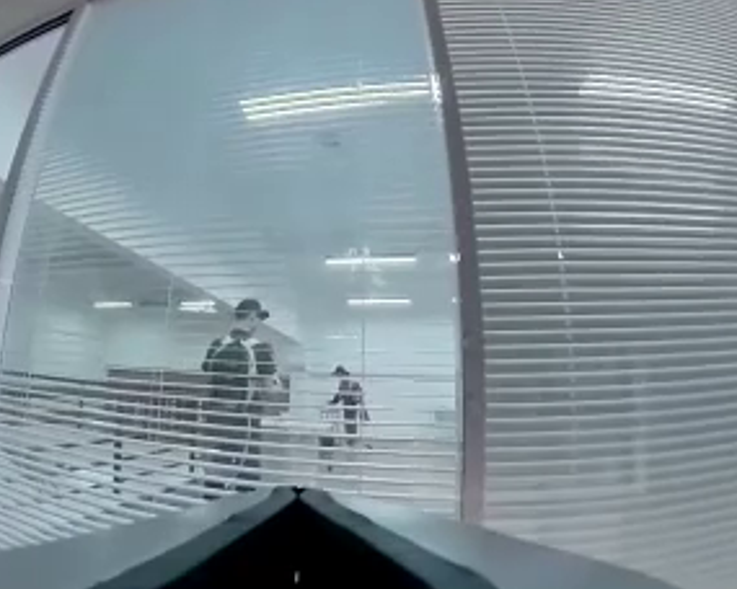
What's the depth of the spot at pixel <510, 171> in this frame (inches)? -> ~23.3 inches
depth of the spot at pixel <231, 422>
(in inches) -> ~21.5 inches
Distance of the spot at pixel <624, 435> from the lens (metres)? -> ~0.496 metres
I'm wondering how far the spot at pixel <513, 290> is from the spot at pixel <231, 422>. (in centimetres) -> ~45.4 centimetres
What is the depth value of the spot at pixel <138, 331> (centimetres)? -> ~58.4 centimetres
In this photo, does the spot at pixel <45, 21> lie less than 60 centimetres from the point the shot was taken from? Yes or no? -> No
